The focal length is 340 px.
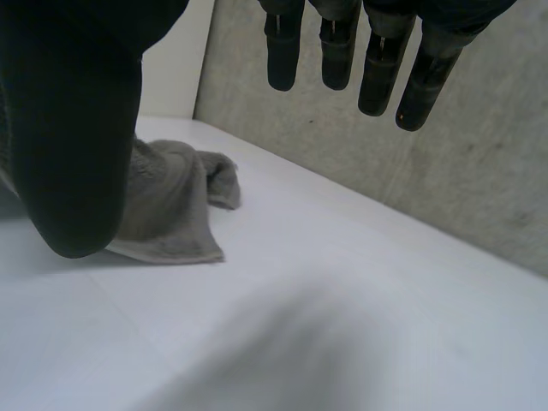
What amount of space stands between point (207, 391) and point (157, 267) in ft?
0.401

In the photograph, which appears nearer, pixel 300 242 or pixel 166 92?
pixel 300 242

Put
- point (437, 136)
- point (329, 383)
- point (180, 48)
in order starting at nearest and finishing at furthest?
point (329, 383) < point (437, 136) < point (180, 48)

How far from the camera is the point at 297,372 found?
22.7 centimetres

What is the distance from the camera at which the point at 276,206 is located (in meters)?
0.494

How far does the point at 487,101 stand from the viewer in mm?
539

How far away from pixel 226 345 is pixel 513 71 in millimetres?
578

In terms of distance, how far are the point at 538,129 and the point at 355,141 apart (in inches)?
11.53

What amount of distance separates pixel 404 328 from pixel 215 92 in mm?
767

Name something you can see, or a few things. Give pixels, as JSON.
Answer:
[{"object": "towel", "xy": [172, 206]}]

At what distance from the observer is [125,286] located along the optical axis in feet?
0.838

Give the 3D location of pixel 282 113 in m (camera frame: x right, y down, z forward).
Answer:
(0.026, -0.206, 0.778)

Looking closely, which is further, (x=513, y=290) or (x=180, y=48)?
(x=180, y=48)

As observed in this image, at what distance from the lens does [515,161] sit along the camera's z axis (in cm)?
52.9

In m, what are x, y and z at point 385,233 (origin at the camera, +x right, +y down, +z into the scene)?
(0.176, 0.047, 0.517)

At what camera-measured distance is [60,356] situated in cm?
19.1

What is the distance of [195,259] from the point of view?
0.315 meters

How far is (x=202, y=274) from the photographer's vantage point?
0.297 meters
